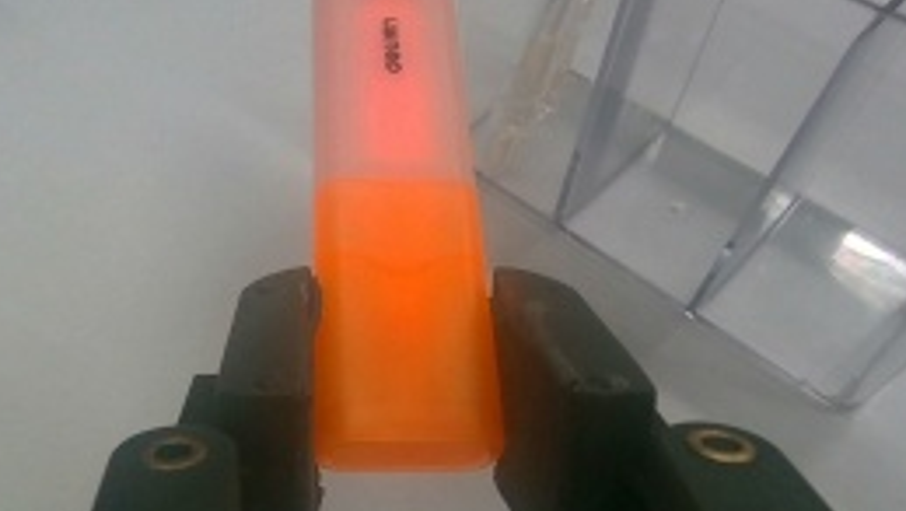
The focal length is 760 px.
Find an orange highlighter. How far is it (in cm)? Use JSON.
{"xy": [404, 355], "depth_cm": 9.7}
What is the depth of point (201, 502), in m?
0.066
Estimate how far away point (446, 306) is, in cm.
10.0
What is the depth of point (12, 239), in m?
0.206
